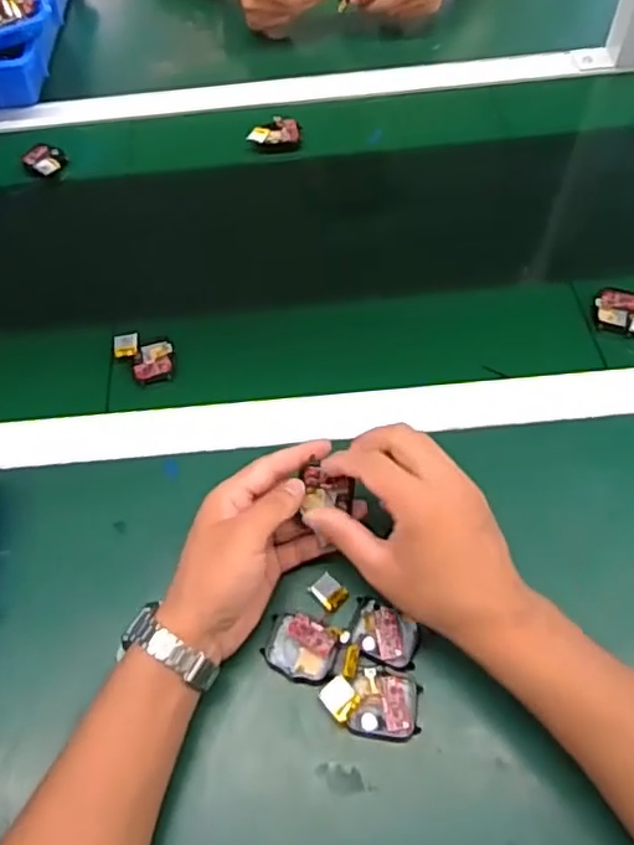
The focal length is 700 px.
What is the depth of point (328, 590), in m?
0.48
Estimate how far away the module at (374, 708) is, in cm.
43.5
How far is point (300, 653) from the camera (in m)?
0.45
